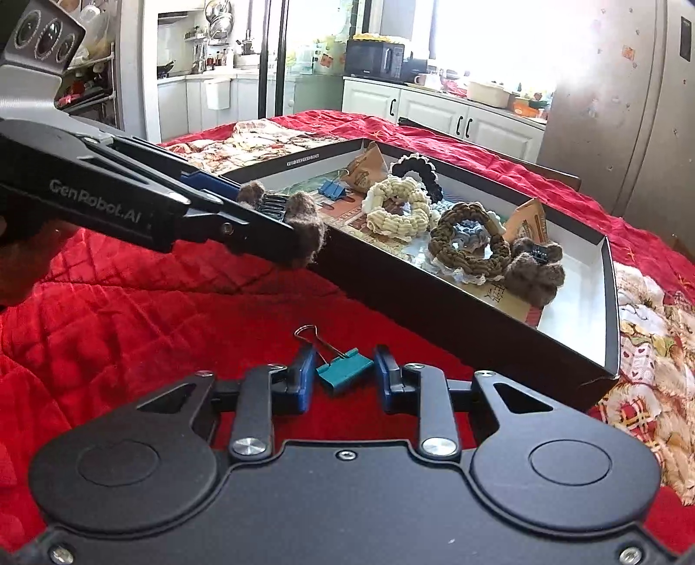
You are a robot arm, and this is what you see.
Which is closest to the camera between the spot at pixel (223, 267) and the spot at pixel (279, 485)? spot at pixel (279, 485)
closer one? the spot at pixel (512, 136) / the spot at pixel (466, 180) spot at pixel (466, 180)
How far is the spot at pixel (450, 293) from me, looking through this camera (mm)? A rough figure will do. 159
